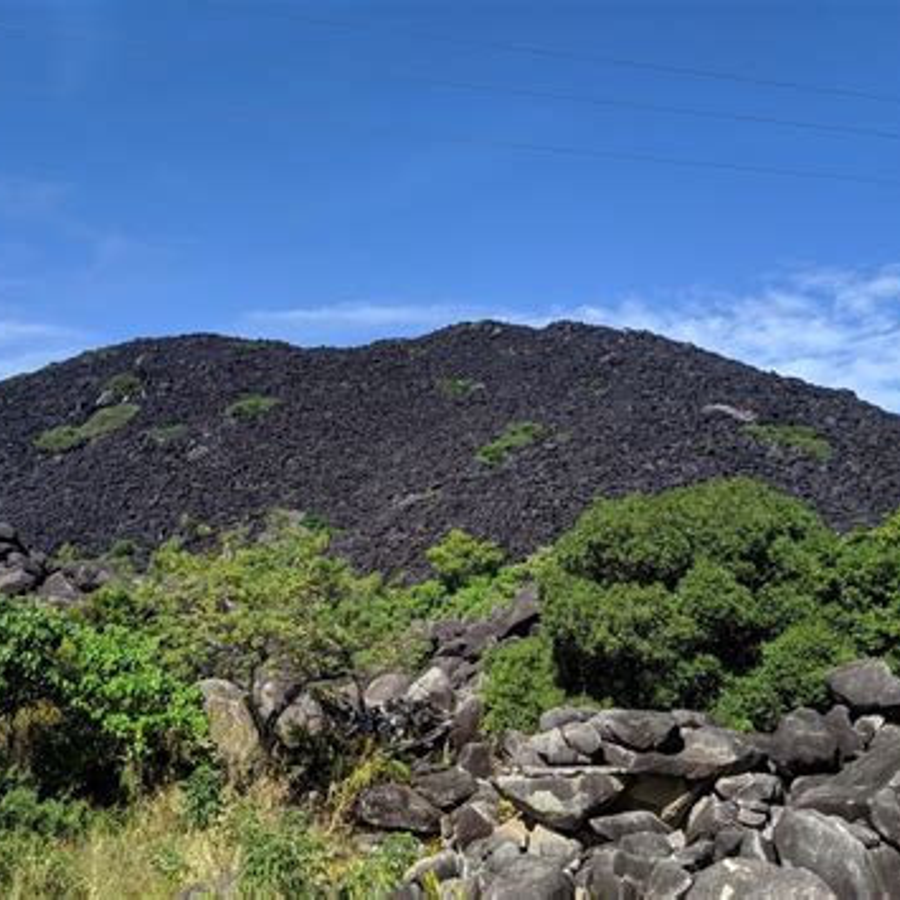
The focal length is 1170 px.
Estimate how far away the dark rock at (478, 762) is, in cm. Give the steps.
Edge pixels: (457, 760), (494, 760)
Actual size ≈ 28.3 cm
Size in pixels = 494 − 457 = 37 px
Distance from the camera = focal length × actual size ÷ size in pixels = 1170 × 28.3 ÷ 37 = 894.9 cm
